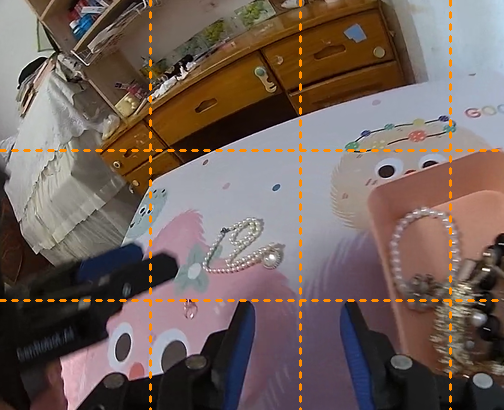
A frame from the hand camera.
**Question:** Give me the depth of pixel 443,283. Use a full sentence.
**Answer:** From where the picture was taken, pixel 443,283 is about 151 millimetres away.

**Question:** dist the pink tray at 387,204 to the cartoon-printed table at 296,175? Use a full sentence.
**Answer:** The straight-line distance between the pink tray at 387,204 and the cartoon-printed table at 296,175 is 141 millimetres.

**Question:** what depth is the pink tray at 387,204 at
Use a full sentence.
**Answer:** The z-distance from the camera to the pink tray at 387,204 is 194 millimetres.

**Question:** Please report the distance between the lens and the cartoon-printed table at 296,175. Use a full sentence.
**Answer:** The z-distance from the camera to the cartoon-printed table at 296,175 is 322 millimetres.

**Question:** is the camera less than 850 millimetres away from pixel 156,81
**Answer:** No.

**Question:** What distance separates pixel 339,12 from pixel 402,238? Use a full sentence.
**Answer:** The actual distance between pixel 339,12 and pixel 402,238 is close to 644 millimetres.

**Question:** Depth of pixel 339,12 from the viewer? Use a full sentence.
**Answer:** Pixel 339,12 lies at roughly 566 millimetres from the camera.

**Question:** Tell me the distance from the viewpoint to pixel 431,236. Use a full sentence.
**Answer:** Along the camera's viewing axis, pixel 431,236 is 180 millimetres out.

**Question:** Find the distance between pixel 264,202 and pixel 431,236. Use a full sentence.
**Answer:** A straight line from pixel 264,202 to pixel 431,236 would be 190 millimetres long.

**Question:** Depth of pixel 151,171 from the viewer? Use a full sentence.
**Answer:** Pixel 151,171 is at a depth of 1141 millimetres.

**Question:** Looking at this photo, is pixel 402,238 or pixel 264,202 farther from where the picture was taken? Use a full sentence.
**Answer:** Comparing pixel 402,238 with pixel 264,202, the object at greater depth is pixel 264,202.

